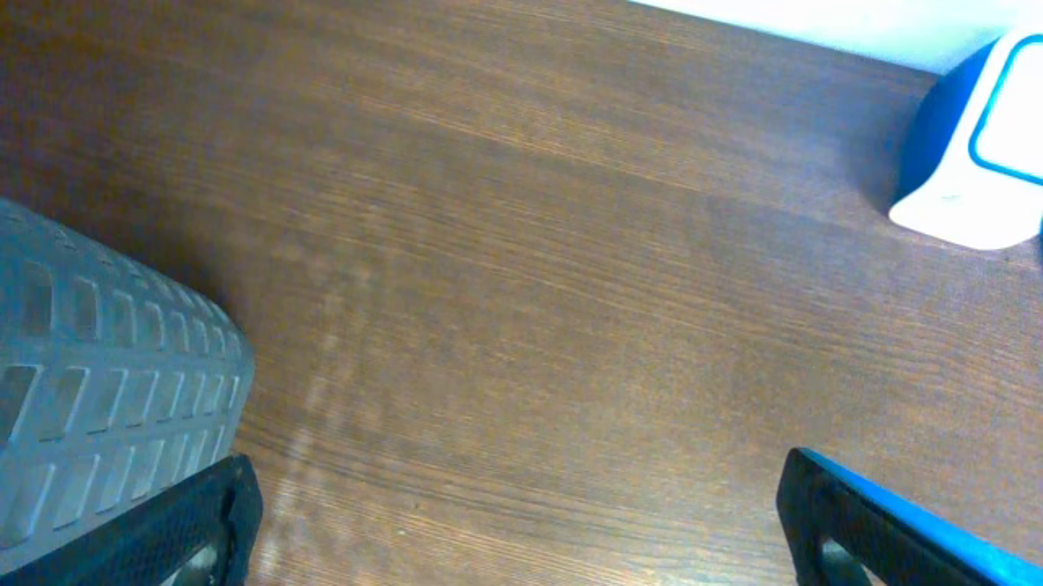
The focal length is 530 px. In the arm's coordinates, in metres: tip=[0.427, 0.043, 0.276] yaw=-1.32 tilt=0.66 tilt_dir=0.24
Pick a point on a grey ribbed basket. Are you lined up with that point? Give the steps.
Grey ribbed basket: pixel (127, 357)
Spot straight below the gripper: (517, 423)
Gap right in the image ≈ -0.167 m
Gap up in the image ≈ 0.032 m
Image right, in the arm's axes = (cos(yaw), sin(yaw)) = (cos(-1.32), sin(-1.32)) = (0.248, -0.969)
Image up, in the arm's axes = (-sin(yaw), cos(yaw)) = (0.969, 0.248)
Move = gap right · image right + gap up · image up = -0.167 · (0.248, -0.969) + 0.032 · (0.969, 0.248) = (-0.010, 0.170) m
Target = tip + move = (0.427, 0.043) + (-0.010, 0.170) = (0.417, 0.213) m
Distance to move = √((-0.010)² + 0.170²) = 0.170 m
Lined up (within 0.02 m)? 0.170 ≥ 0.02, so no
